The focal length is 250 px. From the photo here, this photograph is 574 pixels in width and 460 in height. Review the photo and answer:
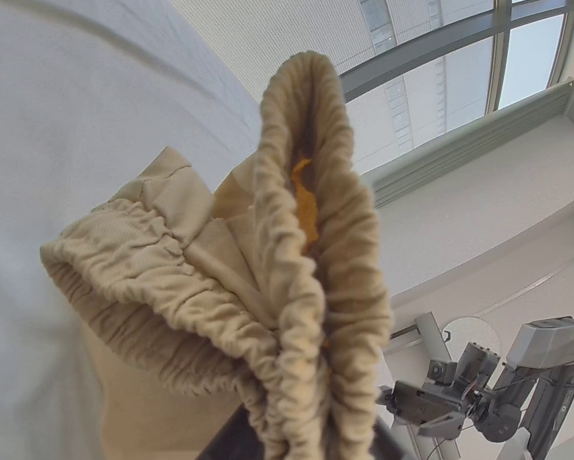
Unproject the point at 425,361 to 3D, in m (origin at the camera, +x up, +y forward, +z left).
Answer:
(-1.299, 2.118, -1.375)

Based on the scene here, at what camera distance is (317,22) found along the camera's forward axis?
1.033 m

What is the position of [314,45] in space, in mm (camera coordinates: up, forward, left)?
(953, 1134, -132)

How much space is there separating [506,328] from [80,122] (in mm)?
3109

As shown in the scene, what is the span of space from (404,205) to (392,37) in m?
1.323

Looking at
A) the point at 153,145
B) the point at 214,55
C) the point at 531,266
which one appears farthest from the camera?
the point at 531,266

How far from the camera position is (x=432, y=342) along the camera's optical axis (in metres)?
1.909

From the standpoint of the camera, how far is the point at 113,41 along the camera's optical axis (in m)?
0.309

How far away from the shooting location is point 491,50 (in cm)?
121.4

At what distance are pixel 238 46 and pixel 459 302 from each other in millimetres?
2777

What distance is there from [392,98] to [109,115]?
1616mm

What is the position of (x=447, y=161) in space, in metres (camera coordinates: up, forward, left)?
(0.576, 1.816, -1.312)

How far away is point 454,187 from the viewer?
189.0 cm

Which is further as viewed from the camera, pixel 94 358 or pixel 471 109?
pixel 471 109

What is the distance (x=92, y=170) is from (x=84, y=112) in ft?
0.264

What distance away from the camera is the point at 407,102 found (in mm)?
1478

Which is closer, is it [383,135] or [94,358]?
[94,358]

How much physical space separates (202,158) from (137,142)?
0.471ft

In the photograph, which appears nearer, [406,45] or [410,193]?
[406,45]

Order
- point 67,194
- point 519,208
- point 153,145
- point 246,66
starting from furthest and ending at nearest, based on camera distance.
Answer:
point 519,208, point 246,66, point 153,145, point 67,194

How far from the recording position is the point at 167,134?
0.359 meters

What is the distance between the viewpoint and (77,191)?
19.2 centimetres

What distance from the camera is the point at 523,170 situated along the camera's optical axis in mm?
1624
